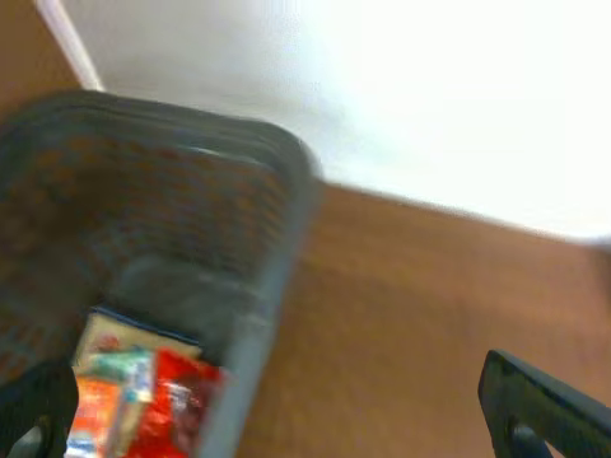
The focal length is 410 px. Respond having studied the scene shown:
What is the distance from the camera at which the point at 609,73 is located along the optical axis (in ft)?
1.429

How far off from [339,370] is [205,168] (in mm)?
299

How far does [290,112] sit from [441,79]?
0.210m

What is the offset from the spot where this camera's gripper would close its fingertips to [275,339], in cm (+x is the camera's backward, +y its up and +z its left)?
(-44.1, -10.9, 3.3)

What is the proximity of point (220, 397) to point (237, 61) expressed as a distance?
1.499 ft

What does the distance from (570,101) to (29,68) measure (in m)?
0.662

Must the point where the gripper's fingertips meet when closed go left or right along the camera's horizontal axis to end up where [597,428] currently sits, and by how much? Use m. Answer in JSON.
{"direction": "right", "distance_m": 0.051}

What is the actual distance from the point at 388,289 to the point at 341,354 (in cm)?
11.5

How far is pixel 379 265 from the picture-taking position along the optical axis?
1.972 feet

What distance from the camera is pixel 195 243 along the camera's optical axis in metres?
0.505

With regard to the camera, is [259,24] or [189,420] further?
[259,24]

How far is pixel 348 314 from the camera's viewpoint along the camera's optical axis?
0.558 meters

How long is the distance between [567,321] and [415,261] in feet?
0.669

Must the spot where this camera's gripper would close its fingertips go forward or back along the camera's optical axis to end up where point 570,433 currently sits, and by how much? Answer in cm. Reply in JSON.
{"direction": "back", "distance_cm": 2.5}

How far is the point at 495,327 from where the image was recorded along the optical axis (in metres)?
0.551

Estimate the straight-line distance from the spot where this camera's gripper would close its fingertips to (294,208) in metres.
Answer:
0.215

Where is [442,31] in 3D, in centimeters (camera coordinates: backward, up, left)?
(-44.9, 21.2, -14.6)

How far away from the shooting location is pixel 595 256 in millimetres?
611

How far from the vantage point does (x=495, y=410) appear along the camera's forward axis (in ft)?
0.301

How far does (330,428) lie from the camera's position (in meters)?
0.478

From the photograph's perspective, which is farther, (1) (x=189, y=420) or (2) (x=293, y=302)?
(2) (x=293, y=302)

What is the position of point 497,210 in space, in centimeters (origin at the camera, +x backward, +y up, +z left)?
(-64.0, 2.8, -28.8)

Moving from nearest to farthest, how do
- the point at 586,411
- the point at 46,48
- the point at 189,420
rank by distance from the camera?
the point at 586,411, the point at 189,420, the point at 46,48

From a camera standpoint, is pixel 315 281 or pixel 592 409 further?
pixel 315 281

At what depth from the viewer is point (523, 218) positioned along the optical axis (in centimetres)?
63.8

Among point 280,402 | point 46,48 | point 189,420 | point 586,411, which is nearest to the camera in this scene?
point 586,411

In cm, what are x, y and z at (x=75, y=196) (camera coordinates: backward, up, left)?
(-43.3, 3.5, 24.9)
